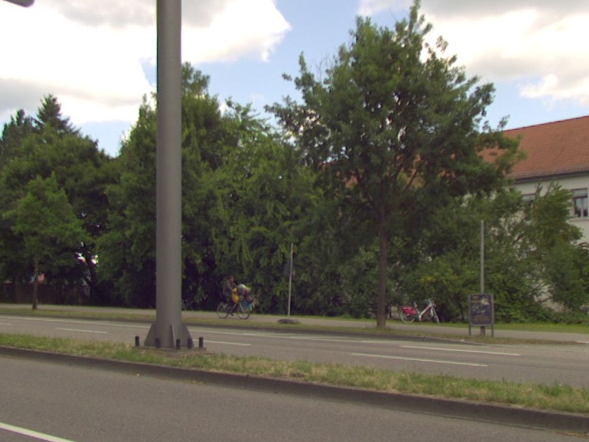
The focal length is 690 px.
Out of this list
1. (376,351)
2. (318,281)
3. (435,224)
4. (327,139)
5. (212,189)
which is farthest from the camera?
(318,281)

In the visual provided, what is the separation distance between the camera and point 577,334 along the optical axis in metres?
21.6

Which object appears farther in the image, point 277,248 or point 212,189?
point 277,248

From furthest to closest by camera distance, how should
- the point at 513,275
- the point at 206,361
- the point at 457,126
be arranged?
1. the point at 513,275
2. the point at 457,126
3. the point at 206,361

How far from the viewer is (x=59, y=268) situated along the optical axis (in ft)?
138

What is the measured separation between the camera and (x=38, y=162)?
45.1 metres

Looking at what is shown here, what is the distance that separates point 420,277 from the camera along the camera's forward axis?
2971 cm

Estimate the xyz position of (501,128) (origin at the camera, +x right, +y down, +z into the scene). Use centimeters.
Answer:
(611, -264, 2109)

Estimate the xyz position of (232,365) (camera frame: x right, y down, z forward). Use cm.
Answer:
(-83, 187, 901)

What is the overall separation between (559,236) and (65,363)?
26.8m

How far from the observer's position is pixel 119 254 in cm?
3758

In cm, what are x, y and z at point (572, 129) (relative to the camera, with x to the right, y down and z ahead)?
(1816, -582, 4707)

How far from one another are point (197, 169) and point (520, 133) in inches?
493

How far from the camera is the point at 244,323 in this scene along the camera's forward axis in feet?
77.0

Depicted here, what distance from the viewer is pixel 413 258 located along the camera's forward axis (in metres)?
34.4

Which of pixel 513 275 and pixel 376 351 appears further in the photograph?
pixel 513 275

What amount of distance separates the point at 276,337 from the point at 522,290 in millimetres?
13024

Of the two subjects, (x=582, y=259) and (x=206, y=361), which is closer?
(x=206, y=361)

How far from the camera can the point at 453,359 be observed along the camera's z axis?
526 inches

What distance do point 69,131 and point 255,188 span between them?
98.2 ft

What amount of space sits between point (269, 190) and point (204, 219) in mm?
6847

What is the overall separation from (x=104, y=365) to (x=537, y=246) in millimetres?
29701

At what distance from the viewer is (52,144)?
48713 mm
